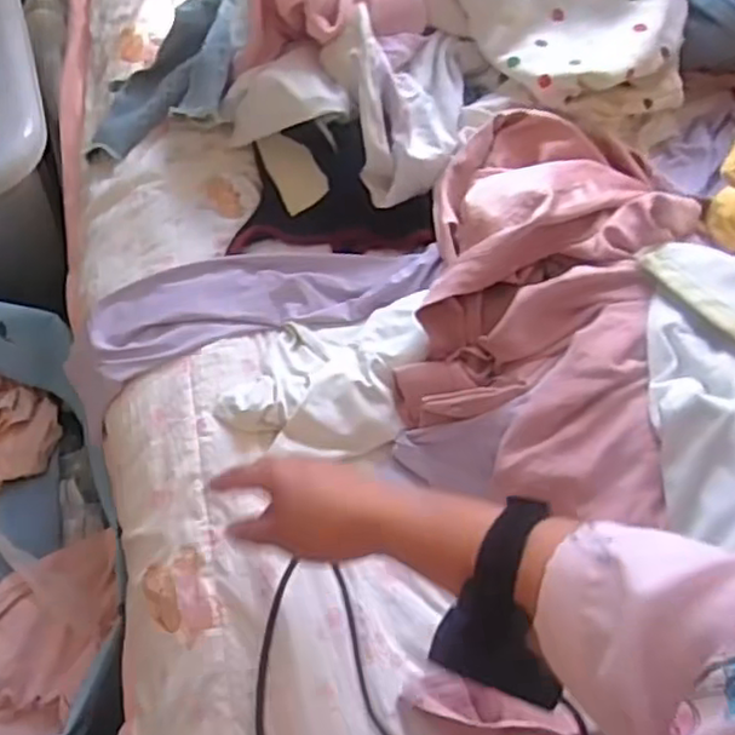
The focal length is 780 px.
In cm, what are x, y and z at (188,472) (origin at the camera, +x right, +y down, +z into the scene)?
(-13.9, 8.1, 59.1)

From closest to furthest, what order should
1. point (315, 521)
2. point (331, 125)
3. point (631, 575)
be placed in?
1. point (631, 575)
2. point (315, 521)
3. point (331, 125)

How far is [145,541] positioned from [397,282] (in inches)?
11.79

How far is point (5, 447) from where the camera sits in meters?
0.832

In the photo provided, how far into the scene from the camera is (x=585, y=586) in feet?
1.141

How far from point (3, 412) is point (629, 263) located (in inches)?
25.70

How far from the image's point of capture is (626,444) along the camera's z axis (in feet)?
1.831

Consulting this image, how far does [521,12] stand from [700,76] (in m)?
0.256

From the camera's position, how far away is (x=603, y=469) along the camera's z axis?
1.831ft

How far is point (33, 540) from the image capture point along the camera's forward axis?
0.774 metres

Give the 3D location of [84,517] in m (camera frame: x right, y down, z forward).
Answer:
(-0.300, 0.159, 0.801)

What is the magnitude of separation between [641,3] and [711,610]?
61.0 centimetres

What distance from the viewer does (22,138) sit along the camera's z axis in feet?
2.762

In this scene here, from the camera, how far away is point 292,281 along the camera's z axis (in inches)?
27.09

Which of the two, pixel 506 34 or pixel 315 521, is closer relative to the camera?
pixel 315 521

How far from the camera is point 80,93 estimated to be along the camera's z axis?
2.843 ft

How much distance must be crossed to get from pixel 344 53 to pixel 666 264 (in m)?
0.335

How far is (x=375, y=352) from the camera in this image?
63.2 cm

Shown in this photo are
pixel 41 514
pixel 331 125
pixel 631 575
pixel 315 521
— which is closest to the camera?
pixel 631 575

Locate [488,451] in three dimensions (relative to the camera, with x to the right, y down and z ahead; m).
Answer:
(0.088, 0.062, 0.585)

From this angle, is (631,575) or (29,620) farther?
(29,620)

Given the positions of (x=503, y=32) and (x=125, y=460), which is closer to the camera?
(x=125, y=460)

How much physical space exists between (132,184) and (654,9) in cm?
51.2
